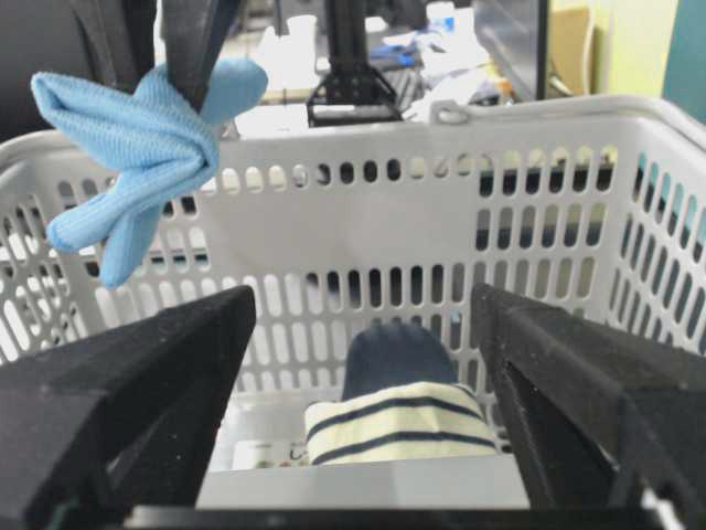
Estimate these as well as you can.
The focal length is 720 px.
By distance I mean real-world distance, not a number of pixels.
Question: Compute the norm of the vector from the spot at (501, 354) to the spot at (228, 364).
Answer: Approximately 5.1 centimetres

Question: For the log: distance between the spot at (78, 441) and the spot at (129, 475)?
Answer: Approximately 4.0 centimetres

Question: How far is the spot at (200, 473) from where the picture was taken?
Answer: Approximately 12.1 centimetres

